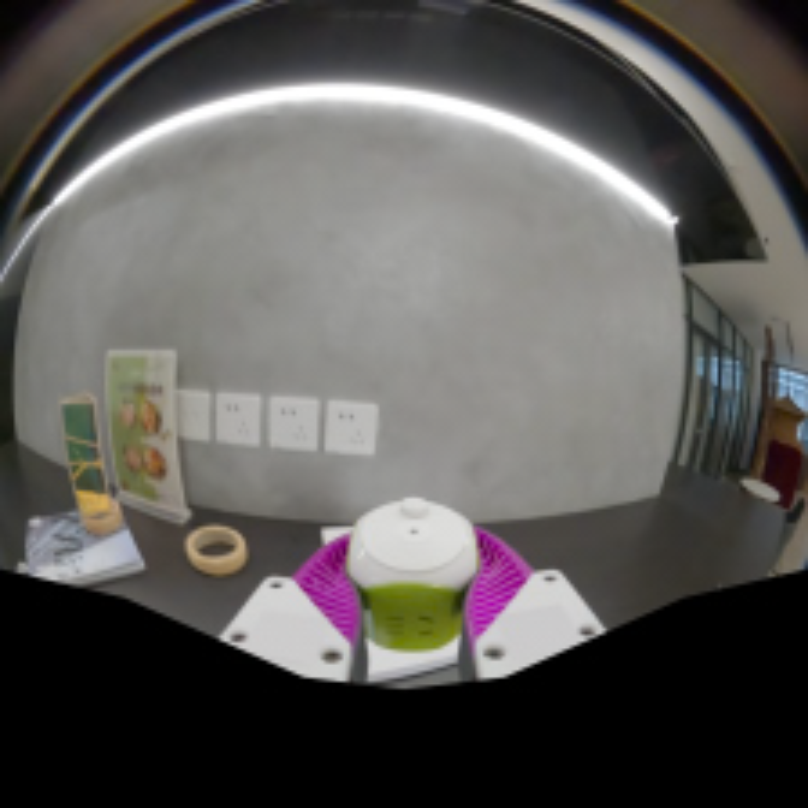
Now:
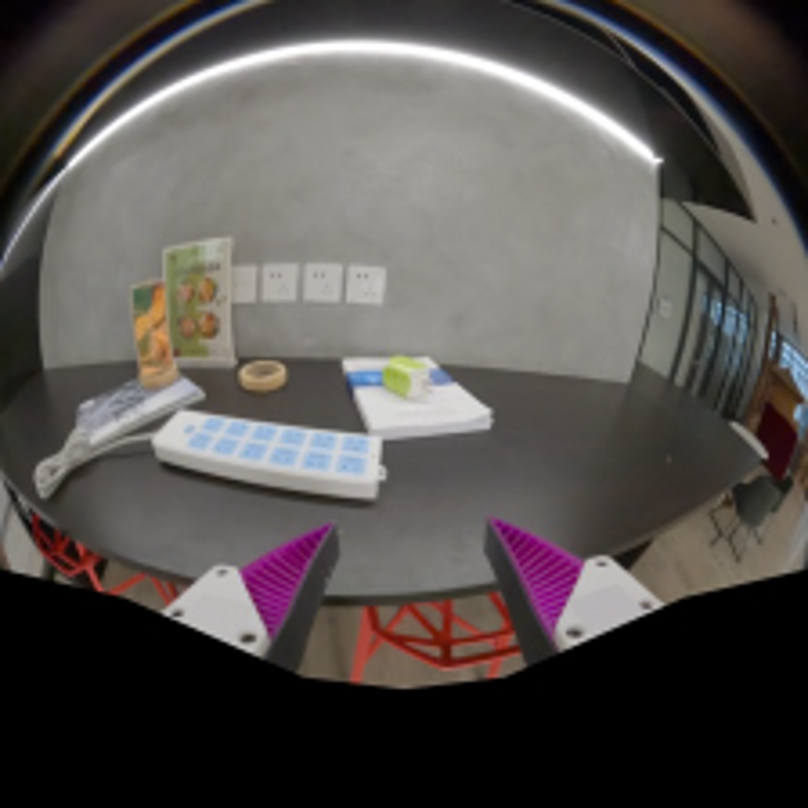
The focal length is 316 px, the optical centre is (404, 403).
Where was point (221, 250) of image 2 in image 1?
[164, 368]
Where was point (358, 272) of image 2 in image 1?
[341, 410]
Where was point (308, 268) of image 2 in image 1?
[274, 402]
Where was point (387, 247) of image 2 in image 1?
[380, 374]
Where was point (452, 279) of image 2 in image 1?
[467, 414]
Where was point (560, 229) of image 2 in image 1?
[592, 330]
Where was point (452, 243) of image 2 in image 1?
[466, 365]
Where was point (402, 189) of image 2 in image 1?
[398, 290]
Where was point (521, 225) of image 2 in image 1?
[548, 332]
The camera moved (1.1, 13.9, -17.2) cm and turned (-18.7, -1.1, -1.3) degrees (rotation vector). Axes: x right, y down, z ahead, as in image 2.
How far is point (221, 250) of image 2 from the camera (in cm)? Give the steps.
Match in image 1: (164, 368)
Lens distortion: too large to triangulate
Depth ≈ 55.1 cm
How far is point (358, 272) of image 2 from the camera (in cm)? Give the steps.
Match in image 1: (341, 410)
Lens distortion: too large to triangulate
Depth ≈ 67.5 cm
